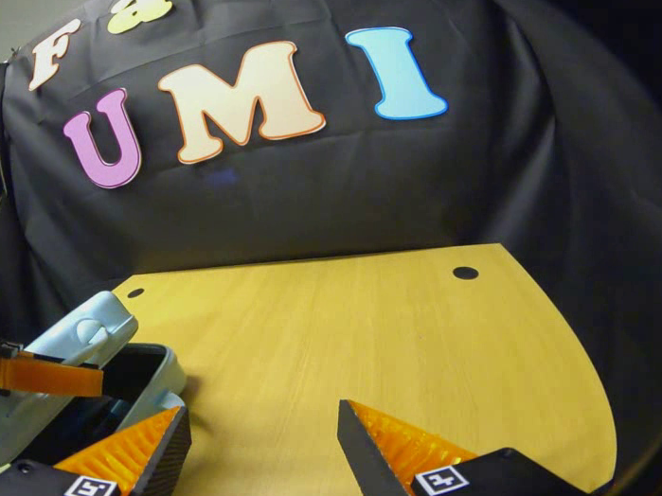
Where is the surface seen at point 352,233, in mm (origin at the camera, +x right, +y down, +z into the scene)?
(56, -42, 768)

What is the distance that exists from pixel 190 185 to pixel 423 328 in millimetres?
661

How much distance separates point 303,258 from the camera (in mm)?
801

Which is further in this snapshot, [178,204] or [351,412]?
[178,204]

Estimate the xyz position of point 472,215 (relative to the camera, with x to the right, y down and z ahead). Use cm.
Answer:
(37.9, -10.5, 74.6)

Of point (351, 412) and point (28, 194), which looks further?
point (28, 194)

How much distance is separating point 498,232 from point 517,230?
71mm

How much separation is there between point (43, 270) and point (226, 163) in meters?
0.88

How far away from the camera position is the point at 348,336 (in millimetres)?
487

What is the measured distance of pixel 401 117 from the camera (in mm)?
663

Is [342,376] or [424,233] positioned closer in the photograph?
[342,376]

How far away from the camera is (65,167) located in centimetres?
66.7

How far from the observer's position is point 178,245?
777 mm

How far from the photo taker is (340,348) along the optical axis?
0.46 m

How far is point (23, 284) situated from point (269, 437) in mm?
1127

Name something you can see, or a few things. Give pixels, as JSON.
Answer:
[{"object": "pale blue lid", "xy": [78, 334]}]

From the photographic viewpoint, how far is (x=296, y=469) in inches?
9.93

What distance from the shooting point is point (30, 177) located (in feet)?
2.18
